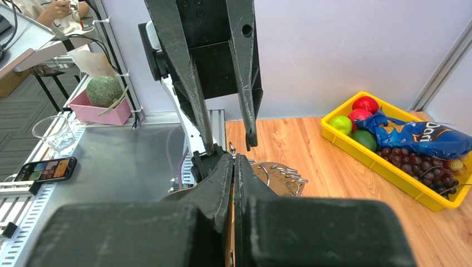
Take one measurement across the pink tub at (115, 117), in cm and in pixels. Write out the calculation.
Actual span ~ 20.2 cm
Opposite edges: (69, 102), (130, 115)
Span in the image = sqrt((130 - 69)**2 + (115 - 102)**2) = 62 px
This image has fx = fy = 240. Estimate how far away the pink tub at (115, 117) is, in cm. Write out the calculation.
Distance = focal length * actual span / span in the image = 240 * 20.2 / 62 = 78.2 cm
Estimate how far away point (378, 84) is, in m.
0.81
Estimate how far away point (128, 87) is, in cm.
73.5
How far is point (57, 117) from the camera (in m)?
0.74
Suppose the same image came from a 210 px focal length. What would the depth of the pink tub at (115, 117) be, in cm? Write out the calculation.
Distance = focal length * actual span / span in the image = 210 * 20.2 / 62 = 68.4 cm
